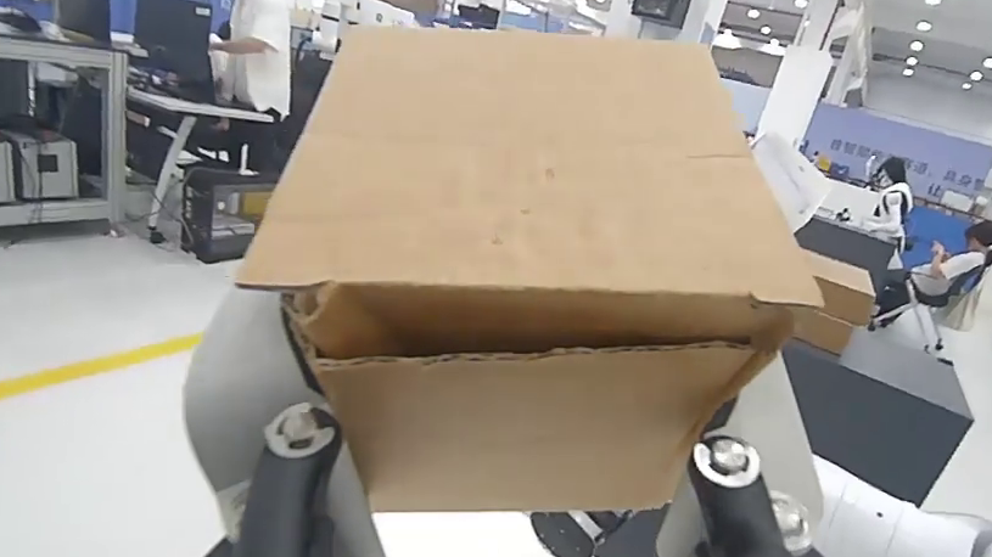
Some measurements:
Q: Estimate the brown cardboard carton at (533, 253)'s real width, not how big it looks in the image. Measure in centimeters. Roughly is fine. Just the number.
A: 8
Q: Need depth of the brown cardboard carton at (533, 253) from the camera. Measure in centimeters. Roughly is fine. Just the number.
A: 9
